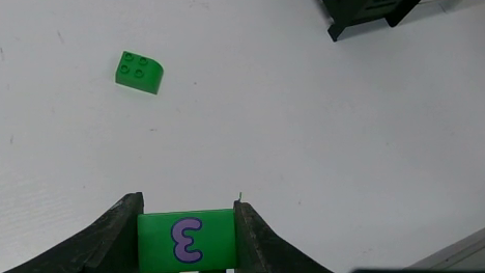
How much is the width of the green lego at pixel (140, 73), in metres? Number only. 0.046
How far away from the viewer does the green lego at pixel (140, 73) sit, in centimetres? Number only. 43.8
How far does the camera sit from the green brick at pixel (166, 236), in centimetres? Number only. 10.4
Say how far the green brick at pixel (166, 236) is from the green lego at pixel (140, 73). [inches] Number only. 14.1
